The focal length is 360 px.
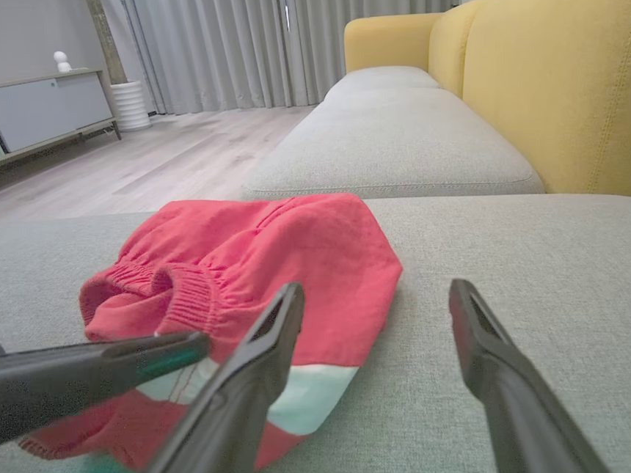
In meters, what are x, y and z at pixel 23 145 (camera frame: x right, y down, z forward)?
(-1.607, -0.498, 2.245)

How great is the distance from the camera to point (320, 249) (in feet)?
0.74

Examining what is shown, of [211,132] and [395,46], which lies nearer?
[395,46]

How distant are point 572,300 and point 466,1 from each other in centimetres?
328.8

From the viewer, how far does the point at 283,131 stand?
8.838ft

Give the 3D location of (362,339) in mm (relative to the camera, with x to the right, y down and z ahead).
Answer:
(25, 57, 195)

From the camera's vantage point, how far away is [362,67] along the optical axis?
268.8 cm

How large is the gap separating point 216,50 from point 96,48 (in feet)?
3.13

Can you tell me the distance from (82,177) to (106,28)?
1607 mm

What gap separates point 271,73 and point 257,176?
10.753 feet

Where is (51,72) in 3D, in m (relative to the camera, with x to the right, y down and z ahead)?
(-1.849, -1.156, 2.868)

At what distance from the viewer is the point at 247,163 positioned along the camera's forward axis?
206.5 centimetres

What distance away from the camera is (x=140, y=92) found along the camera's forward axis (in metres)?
3.26

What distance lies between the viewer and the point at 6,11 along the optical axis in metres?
2.56

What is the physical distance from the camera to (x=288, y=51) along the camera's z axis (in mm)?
3527

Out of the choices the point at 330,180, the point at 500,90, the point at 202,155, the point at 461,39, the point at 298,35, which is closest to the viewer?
the point at 330,180

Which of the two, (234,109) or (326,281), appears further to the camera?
(234,109)

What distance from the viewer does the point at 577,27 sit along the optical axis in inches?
21.22

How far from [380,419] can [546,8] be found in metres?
0.83

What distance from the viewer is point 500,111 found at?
91.5 cm

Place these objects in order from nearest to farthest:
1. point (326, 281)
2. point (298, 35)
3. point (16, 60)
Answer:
point (326, 281), point (16, 60), point (298, 35)

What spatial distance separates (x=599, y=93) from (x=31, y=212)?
6.943ft
